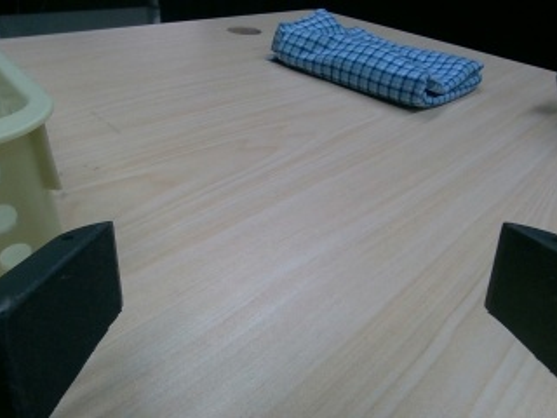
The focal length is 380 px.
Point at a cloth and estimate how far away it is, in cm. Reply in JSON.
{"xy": [378, 60], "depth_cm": 35.3}
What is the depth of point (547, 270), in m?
0.073
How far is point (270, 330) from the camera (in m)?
0.150
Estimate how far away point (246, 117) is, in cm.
30.6
